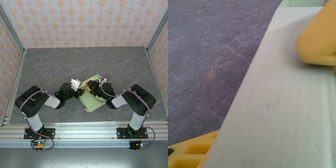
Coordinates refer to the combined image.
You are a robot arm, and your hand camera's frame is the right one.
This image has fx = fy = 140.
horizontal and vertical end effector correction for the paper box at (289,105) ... right: 1.4 cm; up: 4.1 cm
